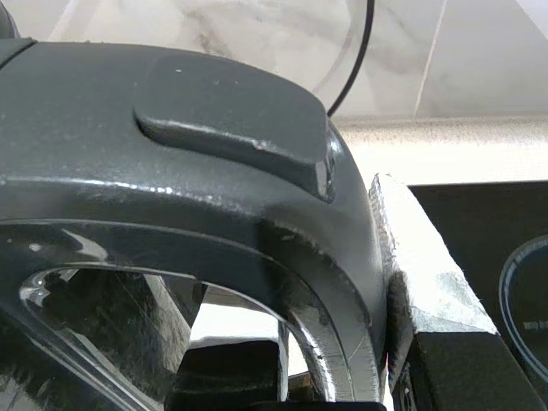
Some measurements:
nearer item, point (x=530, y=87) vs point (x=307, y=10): Point (x=307, y=10)
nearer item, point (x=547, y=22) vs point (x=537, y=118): Point (x=547, y=22)
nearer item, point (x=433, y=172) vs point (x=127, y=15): Point (x=127, y=15)
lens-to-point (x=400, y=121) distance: 522 mm
